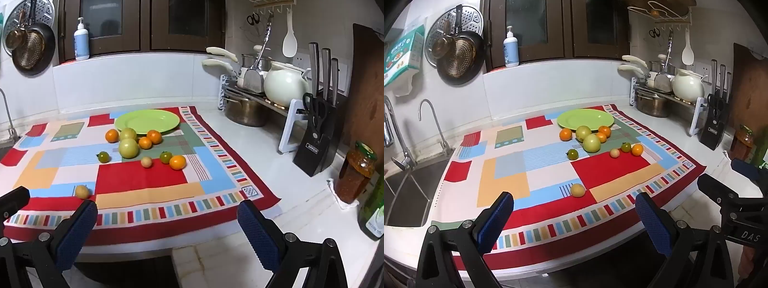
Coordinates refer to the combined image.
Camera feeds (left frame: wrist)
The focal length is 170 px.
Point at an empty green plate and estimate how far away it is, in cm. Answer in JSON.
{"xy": [147, 121], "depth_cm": 59.9}
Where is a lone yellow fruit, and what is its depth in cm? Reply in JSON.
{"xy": [82, 192], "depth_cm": 28.1}
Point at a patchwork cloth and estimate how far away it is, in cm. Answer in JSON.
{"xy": [137, 181], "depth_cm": 34.1}
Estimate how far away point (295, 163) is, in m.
0.383
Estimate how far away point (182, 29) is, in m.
0.618
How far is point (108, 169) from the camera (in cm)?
37.1
